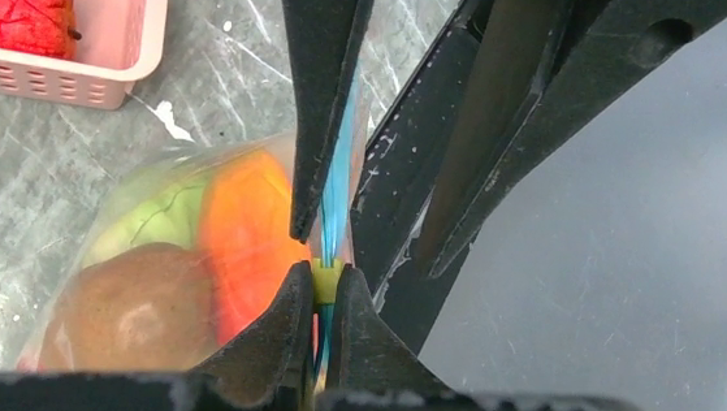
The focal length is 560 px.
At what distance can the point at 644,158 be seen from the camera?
59.0cm

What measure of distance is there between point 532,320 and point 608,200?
6.11 inches

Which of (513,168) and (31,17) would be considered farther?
(31,17)

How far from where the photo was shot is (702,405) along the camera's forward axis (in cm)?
58.2

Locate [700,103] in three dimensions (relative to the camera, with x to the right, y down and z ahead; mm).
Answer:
(390, -118, 652)

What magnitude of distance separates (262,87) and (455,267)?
206 millimetres

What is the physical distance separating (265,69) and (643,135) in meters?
0.410

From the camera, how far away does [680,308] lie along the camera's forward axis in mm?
587

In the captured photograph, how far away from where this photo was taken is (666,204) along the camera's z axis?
23.53 inches

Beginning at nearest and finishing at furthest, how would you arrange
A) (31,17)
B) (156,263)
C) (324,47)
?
(324,47) < (156,263) < (31,17)

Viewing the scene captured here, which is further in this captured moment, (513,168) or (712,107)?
(712,107)

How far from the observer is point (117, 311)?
21.8 centimetres

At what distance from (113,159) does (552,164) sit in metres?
0.376

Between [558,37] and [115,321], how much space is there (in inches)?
7.55

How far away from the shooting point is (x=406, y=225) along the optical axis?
0.442 meters

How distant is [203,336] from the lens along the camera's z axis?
0.223 meters

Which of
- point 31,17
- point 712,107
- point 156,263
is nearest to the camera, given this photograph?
point 156,263

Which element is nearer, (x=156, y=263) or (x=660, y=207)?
(x=156, y=263)

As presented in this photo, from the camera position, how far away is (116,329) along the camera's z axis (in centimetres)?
21.6

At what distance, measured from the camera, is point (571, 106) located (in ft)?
0.341

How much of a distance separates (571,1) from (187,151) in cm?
31.8

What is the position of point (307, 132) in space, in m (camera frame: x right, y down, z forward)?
(-0.011, -0.015, 0.114)

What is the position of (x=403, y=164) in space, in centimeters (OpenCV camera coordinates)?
(3.2, -3.3, 44.9)
